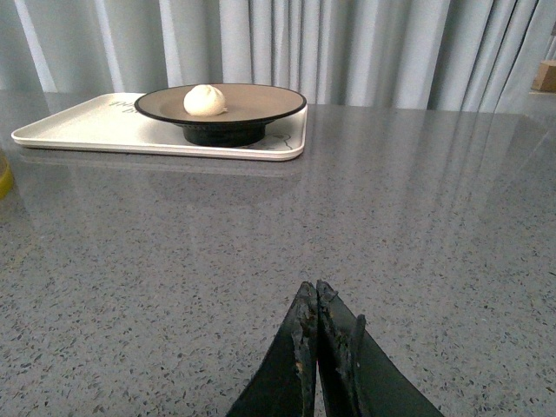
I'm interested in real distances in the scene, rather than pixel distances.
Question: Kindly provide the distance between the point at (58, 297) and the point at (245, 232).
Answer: 136 mm

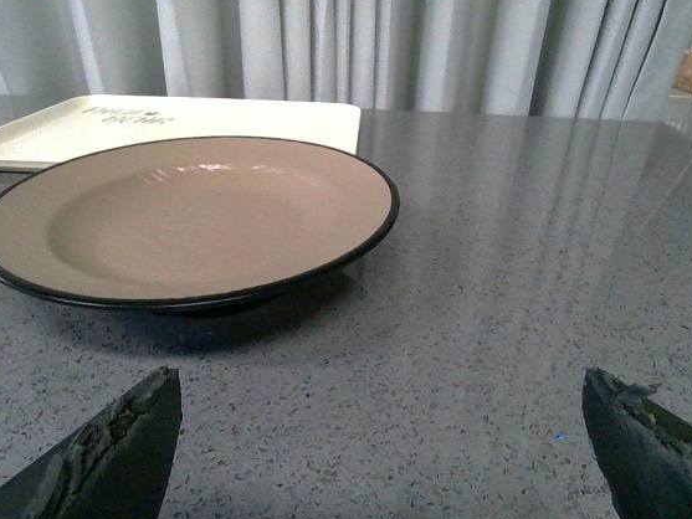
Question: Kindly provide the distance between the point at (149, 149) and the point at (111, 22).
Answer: 425 mm

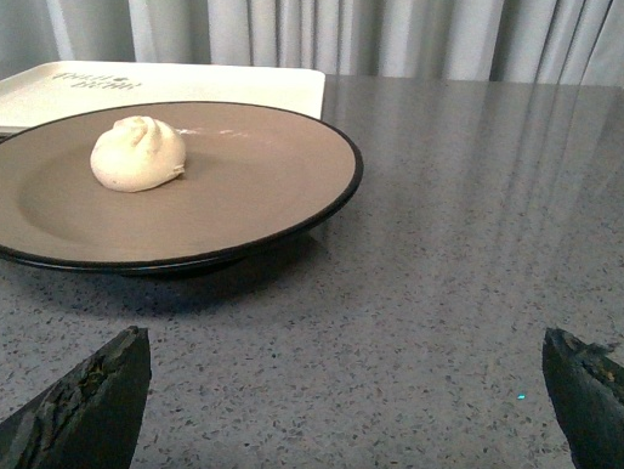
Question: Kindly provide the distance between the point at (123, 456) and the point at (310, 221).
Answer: 139 mm

